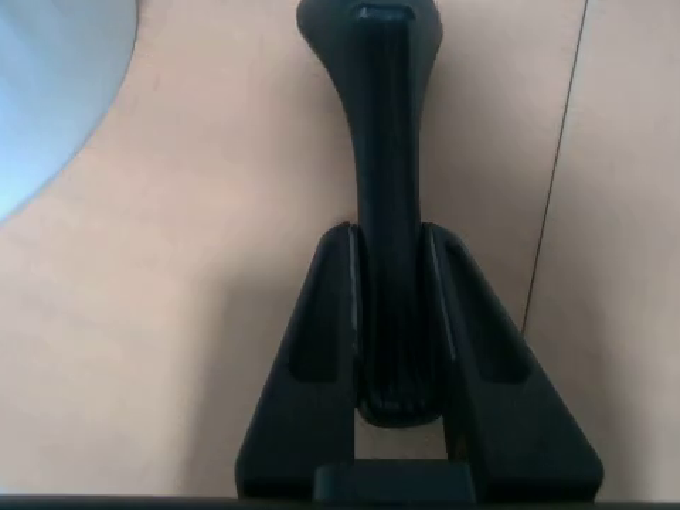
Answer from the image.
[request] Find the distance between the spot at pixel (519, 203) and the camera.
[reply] 0.134 m
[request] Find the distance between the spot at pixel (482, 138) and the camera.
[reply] 0.138 m
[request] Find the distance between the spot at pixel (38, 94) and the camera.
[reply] 0.137 m
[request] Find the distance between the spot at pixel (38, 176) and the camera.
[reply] 0.145 m
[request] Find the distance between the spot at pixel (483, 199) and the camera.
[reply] 0.133 m
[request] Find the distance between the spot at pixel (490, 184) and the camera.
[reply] 0.134 m
